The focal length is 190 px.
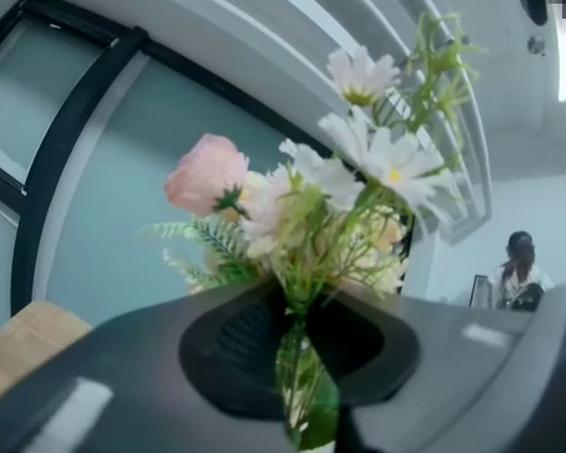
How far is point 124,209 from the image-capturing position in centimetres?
67.0

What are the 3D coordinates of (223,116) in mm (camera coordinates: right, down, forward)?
(-310, -544, 826)

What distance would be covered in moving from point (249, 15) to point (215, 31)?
7.94 inches

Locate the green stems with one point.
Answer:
(297, 371)

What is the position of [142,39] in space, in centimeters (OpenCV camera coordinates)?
(-66.5, -79.6, 47.1)

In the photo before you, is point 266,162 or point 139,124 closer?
point 139,124

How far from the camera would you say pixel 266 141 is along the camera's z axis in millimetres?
962

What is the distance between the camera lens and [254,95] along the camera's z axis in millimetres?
799

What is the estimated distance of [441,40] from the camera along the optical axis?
344 millimetres

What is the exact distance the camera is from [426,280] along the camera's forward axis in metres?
1.56

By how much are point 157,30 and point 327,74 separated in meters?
0.84

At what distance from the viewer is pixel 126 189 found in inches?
26.11

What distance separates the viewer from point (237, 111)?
85.8cm

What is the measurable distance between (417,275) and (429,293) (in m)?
0.25

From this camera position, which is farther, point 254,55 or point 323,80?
point 323,80

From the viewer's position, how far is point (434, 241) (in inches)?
62.51

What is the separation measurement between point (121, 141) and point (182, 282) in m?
0.68

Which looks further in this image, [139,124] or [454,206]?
[454,206]
